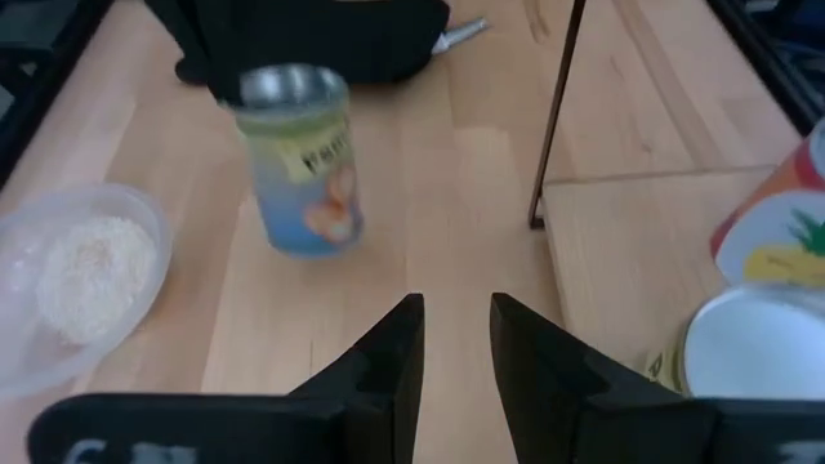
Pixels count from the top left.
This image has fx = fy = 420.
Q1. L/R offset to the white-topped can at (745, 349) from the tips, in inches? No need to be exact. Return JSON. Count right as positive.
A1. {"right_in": 4}

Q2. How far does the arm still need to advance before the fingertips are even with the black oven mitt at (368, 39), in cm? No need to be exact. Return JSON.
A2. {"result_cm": 36}

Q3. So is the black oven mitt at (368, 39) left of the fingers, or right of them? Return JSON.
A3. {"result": "left"}

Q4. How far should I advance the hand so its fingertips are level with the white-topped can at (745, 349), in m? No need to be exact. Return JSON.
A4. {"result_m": 0.01}

